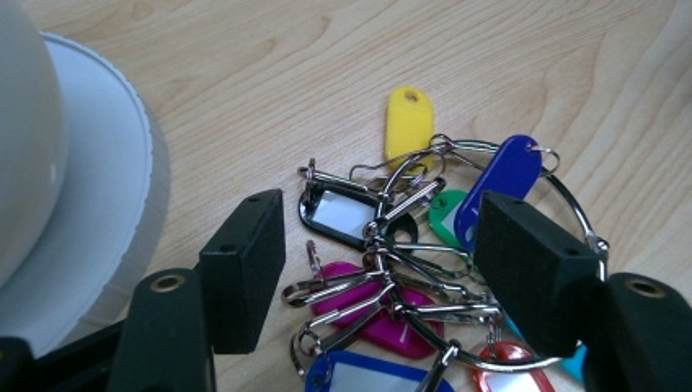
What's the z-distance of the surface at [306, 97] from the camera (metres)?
0.165m
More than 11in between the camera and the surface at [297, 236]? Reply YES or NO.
NO
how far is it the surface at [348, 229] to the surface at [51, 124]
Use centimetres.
9.3cm
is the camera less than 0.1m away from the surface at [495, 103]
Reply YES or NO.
NO
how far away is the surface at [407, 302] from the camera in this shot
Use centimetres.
11.8cm
